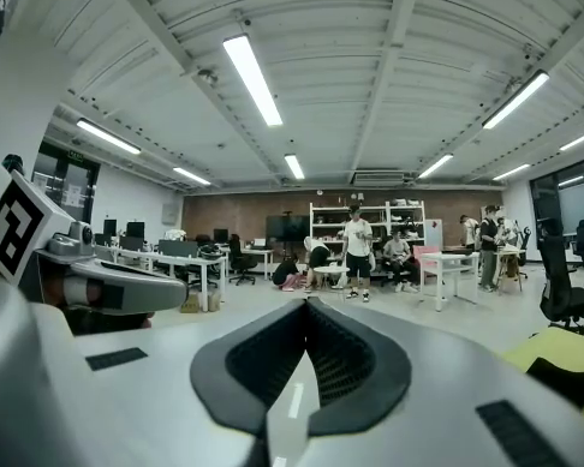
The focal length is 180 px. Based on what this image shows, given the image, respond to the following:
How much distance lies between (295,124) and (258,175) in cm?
209.5

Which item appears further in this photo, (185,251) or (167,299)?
(185,251)

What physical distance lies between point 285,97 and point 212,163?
2.718 metres

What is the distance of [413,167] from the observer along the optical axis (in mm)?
3881

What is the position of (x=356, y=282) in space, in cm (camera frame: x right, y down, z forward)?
(111.6, 88.8, 308.2)

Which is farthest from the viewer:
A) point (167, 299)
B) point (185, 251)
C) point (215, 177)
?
point (215, 177)

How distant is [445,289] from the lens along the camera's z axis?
107.98 inches

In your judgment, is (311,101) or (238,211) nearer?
(311,101)

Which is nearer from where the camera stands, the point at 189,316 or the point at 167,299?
the point at 167,299

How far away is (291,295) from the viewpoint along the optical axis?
10.688 ft

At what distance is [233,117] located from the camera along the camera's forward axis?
230.8cm

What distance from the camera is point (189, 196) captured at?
4988 mm

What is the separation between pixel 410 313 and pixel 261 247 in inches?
144.62

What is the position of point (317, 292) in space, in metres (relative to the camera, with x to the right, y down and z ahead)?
(0.484, 1.141, 3.454)

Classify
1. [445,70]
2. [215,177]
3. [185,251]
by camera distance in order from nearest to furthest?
1. [445,70]
2. [185,251]
3. [215,177]

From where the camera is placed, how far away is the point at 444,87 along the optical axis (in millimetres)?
1353

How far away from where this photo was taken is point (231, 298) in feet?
10.083

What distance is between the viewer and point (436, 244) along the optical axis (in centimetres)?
380.9

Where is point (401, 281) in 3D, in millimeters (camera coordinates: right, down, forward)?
(2155, 1008, 3244)

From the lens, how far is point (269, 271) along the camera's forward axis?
4.741 meters

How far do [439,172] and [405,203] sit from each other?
143.5 centimetres

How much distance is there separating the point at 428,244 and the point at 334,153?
3253mm

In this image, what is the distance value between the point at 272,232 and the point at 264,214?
513mm
